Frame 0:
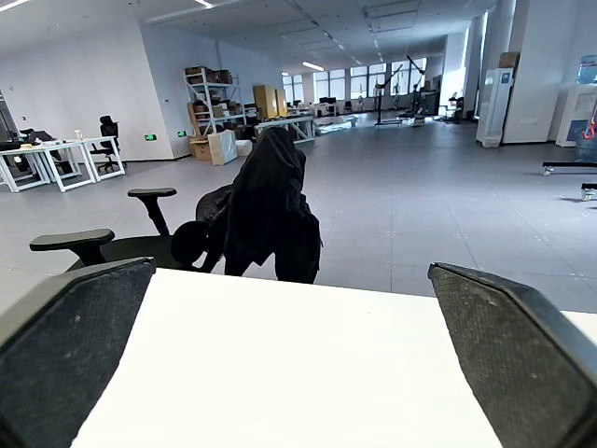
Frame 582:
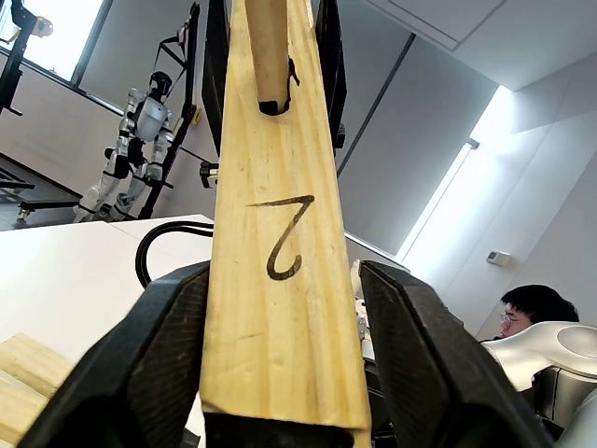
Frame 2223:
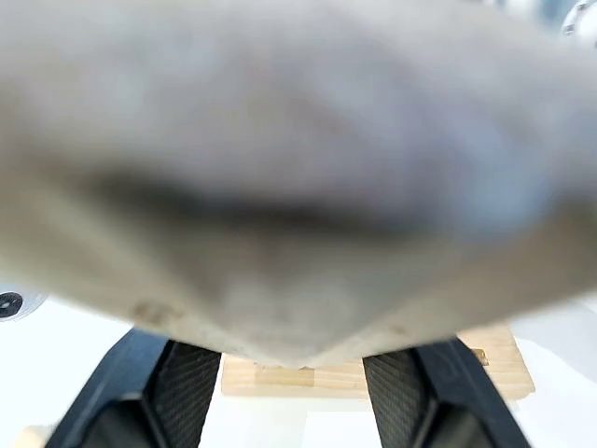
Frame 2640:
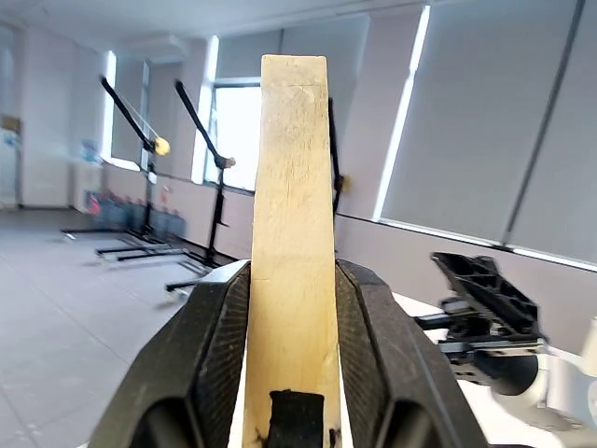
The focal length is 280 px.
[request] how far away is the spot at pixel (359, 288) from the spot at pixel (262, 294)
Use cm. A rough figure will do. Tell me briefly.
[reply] Approximately 3 cm.
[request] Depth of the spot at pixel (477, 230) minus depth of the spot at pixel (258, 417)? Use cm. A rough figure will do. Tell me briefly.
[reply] Close to 198 cm.
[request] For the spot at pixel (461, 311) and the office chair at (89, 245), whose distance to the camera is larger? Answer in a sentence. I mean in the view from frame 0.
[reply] The office chair at (89, 245) is the more distant one.
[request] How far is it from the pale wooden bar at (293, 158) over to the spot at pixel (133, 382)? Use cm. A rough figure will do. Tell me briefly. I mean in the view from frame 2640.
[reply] About 9 cm.
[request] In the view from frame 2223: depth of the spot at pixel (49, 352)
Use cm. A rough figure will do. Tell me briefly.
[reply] About 23 cm.
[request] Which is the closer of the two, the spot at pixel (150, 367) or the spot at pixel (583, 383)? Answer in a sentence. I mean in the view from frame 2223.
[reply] The closer one is the spot at pixel (150, 367).
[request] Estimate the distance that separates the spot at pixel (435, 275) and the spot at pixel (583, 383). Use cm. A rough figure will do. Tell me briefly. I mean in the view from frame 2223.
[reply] ~32 cm
